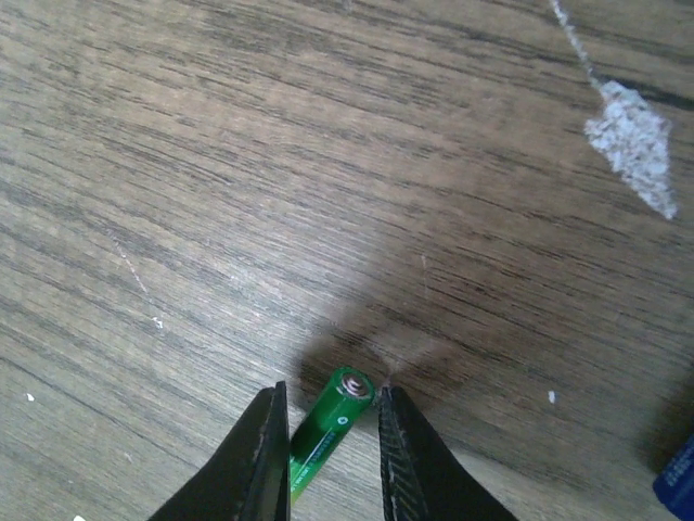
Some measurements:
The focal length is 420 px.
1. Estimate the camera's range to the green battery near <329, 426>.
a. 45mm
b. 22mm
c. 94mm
c. 94mm
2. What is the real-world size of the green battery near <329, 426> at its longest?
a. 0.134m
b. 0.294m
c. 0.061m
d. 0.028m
d. 0.028m
